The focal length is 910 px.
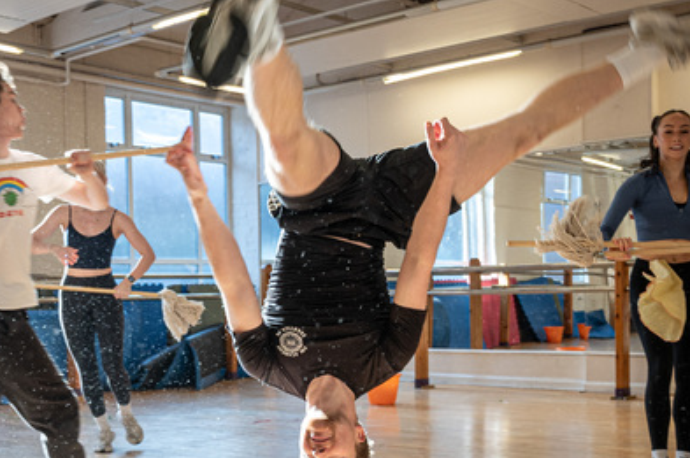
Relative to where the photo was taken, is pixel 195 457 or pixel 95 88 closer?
pixel 195 457

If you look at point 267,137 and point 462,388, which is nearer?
point 267,137

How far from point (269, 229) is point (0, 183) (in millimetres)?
9750

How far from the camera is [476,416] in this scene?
22.7ft

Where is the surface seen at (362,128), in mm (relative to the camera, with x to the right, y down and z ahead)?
(217, -1286, 11867)

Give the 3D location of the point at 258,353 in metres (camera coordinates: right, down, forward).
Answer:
(-0.25, 0.36, 2.57)

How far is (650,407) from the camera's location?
4.12 m

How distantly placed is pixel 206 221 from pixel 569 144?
25.9ft

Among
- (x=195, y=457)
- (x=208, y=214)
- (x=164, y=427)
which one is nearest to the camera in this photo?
(x=208, y=214)

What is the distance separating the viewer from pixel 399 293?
100 inches

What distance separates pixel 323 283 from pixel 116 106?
32.4 ft

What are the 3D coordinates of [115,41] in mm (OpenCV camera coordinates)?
(-2520, -2053, 9916)

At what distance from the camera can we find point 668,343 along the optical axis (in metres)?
4.06

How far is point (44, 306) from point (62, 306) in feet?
12.4

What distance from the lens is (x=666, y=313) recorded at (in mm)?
3909

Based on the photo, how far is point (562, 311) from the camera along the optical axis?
12494 millimetres

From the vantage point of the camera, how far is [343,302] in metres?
2.68

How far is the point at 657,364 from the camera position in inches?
159

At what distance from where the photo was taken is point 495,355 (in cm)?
934

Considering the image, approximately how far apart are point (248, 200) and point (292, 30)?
2.54m

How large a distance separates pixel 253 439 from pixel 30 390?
2.97m

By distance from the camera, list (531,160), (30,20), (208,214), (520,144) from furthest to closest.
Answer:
1. (531,160)
2. (30,20)
3. (520,144)
4. (208,214)
